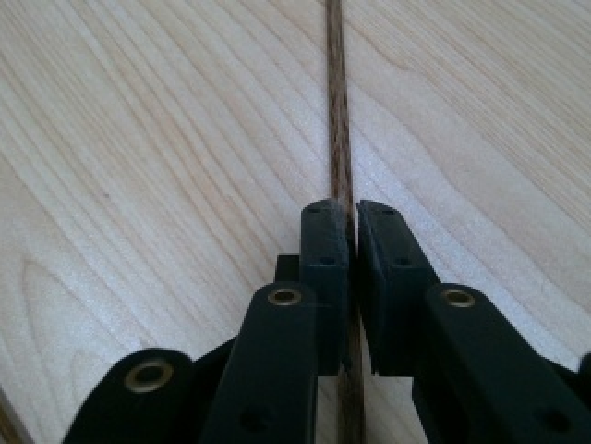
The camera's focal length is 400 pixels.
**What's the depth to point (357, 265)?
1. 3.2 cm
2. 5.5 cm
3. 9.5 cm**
3

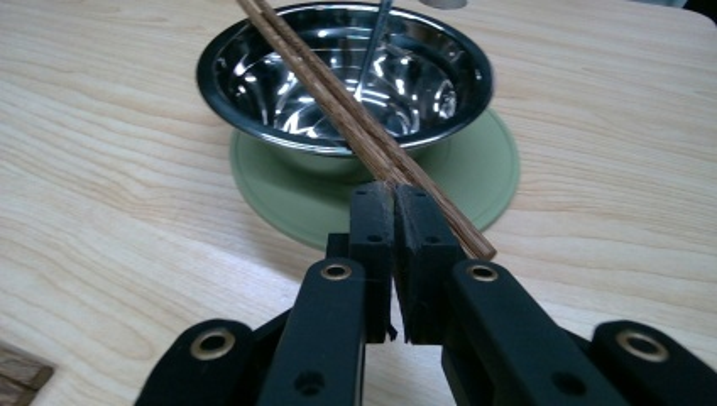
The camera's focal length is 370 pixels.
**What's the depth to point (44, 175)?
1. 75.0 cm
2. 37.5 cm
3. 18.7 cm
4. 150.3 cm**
3

